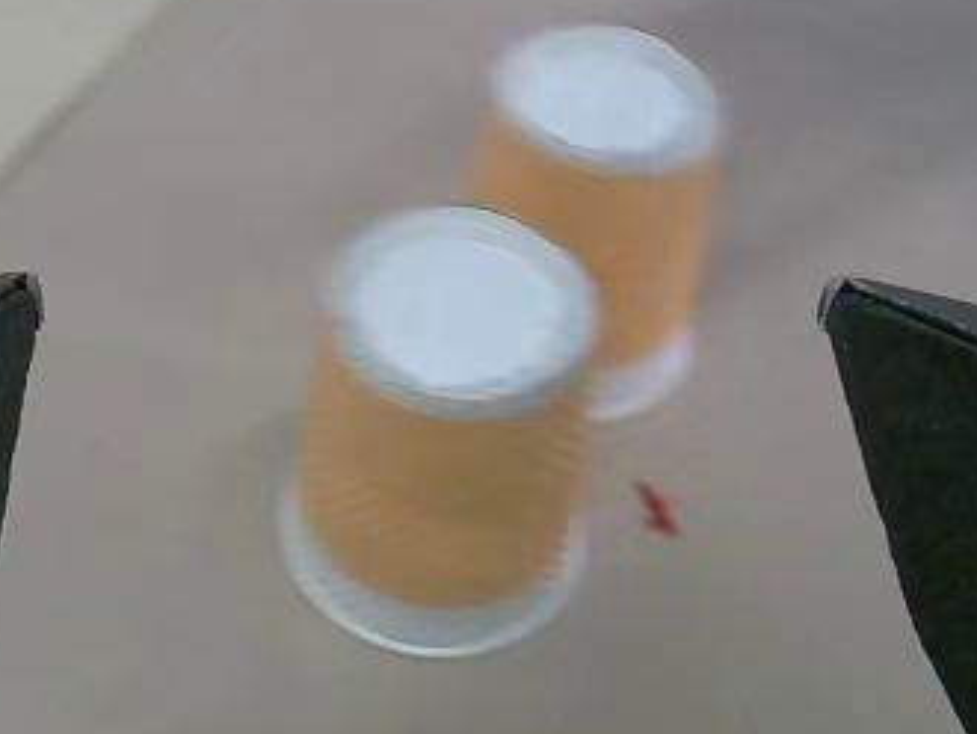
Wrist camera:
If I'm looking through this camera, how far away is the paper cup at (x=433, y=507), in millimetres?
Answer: 243
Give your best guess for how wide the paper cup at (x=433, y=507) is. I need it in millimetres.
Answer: 58
